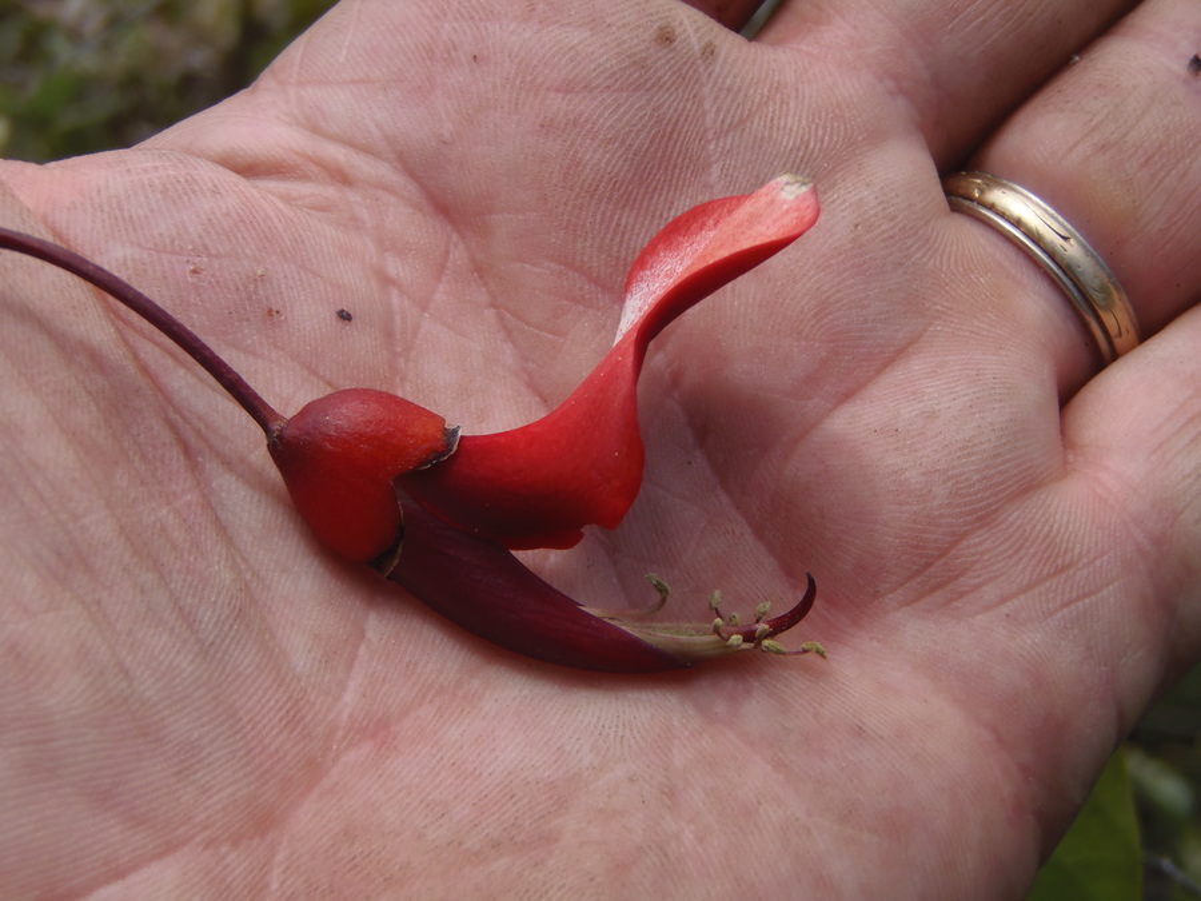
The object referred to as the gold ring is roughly 2.1 cm long.
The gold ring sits 11.9 cm from the camera.
